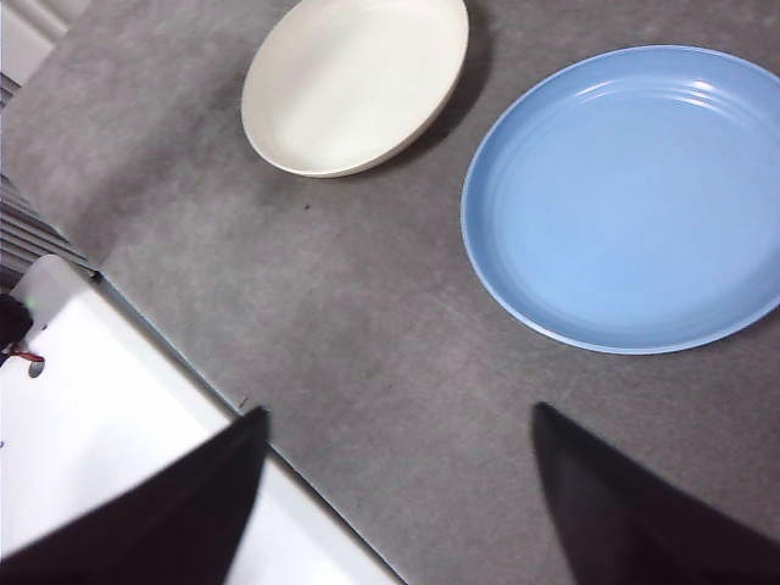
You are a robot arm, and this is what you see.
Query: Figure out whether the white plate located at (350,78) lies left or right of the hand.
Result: left
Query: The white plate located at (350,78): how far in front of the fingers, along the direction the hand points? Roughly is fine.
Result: about 0.39 meters
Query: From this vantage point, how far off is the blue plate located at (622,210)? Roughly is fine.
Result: about 0.34 meters
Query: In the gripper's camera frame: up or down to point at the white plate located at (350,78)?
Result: up
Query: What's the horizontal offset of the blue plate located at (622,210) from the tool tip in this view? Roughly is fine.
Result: 0.14 meters right
